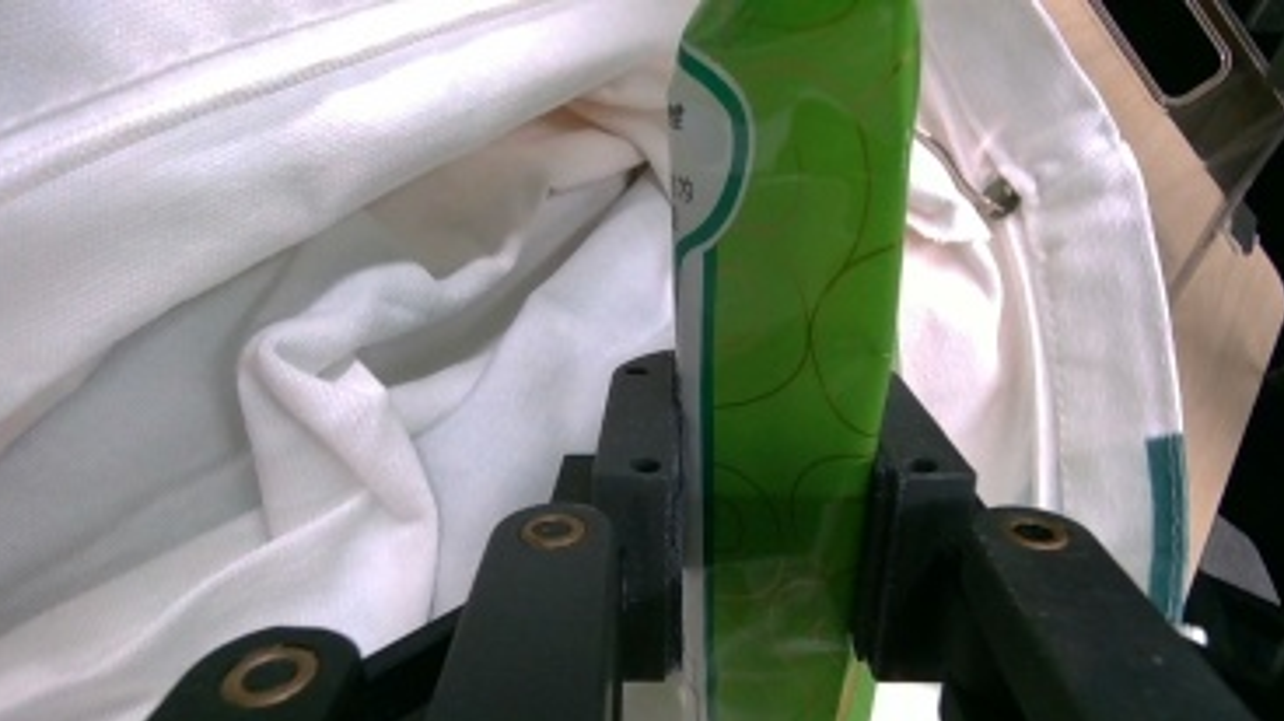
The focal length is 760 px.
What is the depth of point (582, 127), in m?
0.191
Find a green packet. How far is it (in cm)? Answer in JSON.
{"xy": [795, 78], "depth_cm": 6.6}
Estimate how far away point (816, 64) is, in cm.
6.6
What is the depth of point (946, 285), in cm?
19.1
